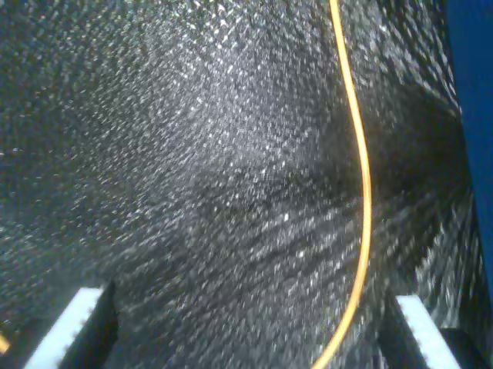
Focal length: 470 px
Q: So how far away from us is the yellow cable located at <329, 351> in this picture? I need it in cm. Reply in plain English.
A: 35 cm.
